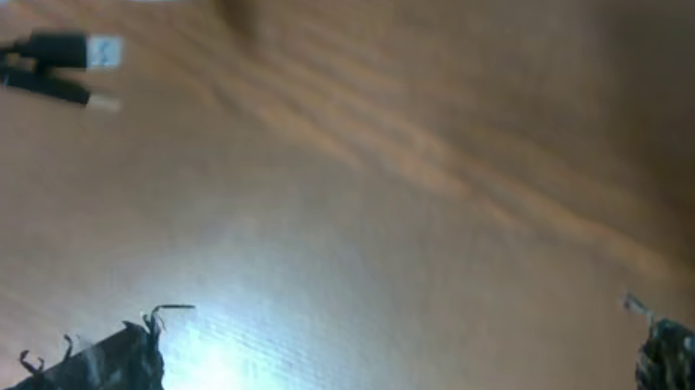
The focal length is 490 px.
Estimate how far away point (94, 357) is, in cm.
8.1
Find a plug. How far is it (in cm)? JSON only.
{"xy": [64, 50], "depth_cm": 29.7}
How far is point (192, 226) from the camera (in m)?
0.289
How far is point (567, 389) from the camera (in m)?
0.282
